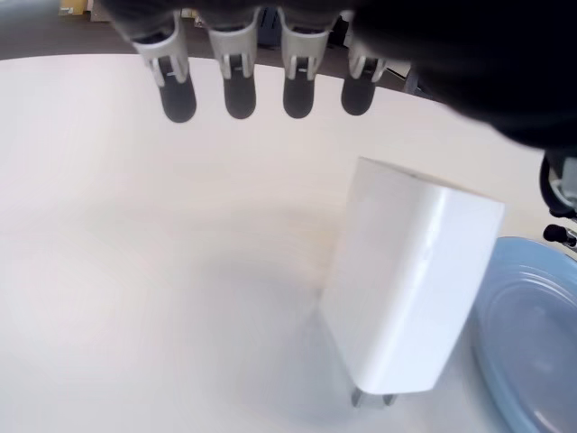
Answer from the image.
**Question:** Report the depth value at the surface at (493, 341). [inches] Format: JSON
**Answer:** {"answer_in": 6.1}

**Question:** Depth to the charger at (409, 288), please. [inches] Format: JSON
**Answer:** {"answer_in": 3.5}

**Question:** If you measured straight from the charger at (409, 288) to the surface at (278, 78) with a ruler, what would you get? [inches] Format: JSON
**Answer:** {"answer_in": 16.8}

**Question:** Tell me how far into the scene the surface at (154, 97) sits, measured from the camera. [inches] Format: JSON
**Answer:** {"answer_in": 12.7}

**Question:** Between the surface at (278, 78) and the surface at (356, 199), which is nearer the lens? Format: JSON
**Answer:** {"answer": "surface at (356, 199)"}

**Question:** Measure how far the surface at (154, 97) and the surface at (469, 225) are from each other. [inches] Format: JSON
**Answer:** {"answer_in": 12.4}

